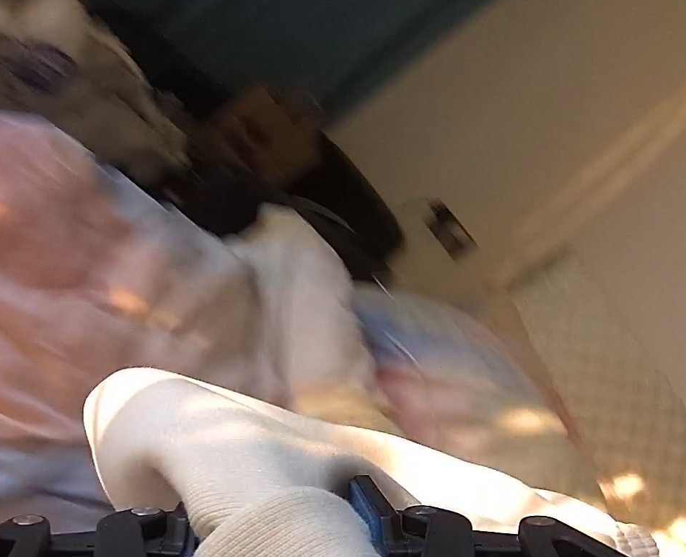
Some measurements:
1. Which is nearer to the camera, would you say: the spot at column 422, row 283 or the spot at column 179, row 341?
The spot at column 179, row 341.
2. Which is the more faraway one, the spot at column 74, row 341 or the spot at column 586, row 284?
The spot at column 586, row 284.
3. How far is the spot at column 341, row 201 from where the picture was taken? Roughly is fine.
1.7 metres.
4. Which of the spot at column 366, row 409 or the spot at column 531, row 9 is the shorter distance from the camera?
The spot at column 366, row 409.
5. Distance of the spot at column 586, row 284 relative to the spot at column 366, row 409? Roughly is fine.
0.9 metres.
